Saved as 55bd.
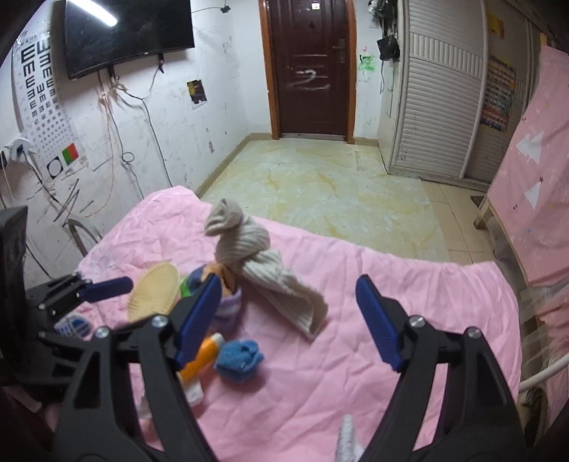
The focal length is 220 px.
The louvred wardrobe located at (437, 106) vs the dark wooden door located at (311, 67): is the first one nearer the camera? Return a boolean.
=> True
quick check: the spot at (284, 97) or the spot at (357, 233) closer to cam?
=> The spot at (357, 233) is the nearer one.
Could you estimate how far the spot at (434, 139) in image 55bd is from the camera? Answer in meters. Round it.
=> Its depth is about 1.4 m.
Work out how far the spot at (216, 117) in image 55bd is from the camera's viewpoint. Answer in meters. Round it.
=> Maybe 1.7 m.
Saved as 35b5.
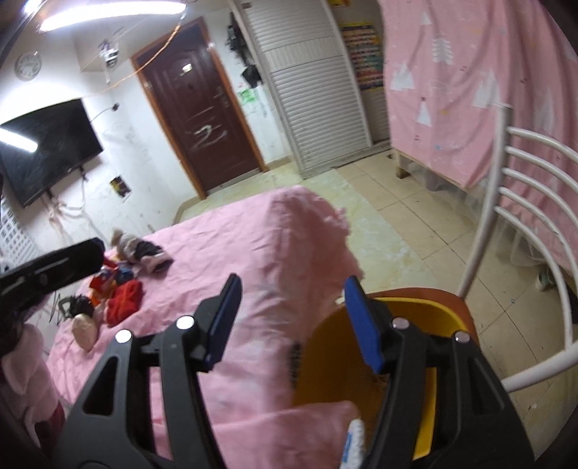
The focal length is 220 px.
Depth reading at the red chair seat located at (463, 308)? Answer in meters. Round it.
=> Somewhere near 0.4 m.
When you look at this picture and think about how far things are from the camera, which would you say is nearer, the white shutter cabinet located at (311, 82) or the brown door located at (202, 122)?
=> The white shutter cabinet.
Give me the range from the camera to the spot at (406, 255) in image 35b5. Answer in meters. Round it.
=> Around 1.1 m.
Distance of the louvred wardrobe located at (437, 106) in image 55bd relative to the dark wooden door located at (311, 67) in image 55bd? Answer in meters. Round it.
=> The distance is about 1.3 m.
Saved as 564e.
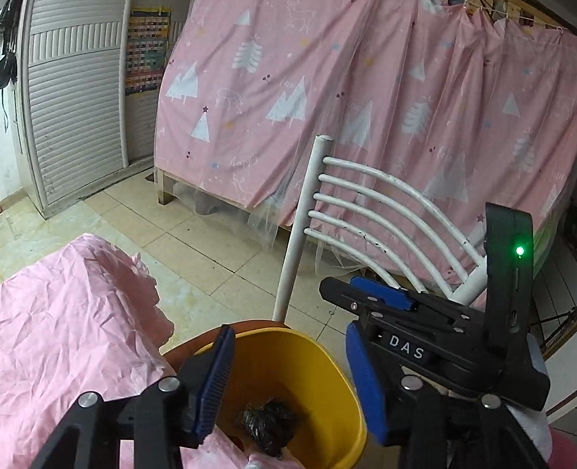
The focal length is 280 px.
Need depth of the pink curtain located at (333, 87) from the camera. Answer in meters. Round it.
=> Roughly 1.0 m from the viewpoint.
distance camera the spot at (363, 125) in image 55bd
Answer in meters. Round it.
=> Around 2.1 m.
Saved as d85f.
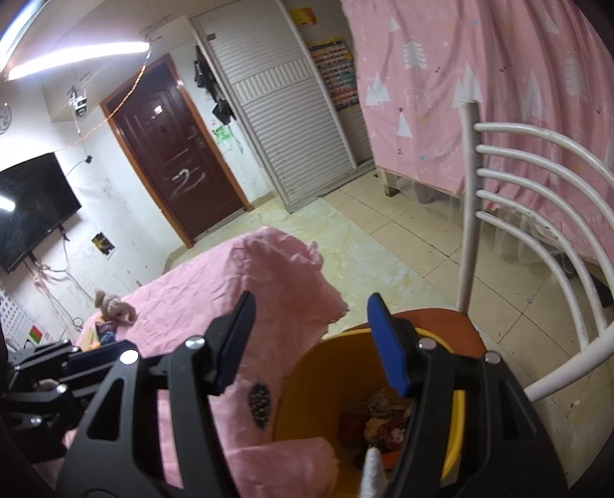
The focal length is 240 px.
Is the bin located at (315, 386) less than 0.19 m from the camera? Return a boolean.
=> False
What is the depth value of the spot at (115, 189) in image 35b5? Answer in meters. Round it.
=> 1.4 m from the camera.
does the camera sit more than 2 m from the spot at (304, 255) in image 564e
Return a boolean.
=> False
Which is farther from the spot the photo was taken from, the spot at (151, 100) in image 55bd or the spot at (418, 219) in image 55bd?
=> The spot at (418, 219) in image 55bd is farther.
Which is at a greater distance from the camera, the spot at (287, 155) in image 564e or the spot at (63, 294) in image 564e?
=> That's the spot at (287, 155) in image 564e.
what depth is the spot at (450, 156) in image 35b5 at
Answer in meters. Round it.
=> It's 0.9 m away.
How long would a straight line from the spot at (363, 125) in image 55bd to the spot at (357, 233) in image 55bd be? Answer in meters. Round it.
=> Roughly 1.4 m.
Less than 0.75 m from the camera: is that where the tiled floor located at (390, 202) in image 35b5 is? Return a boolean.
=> False
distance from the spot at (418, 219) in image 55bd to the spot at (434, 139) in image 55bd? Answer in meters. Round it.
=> Close to 0.7 m.
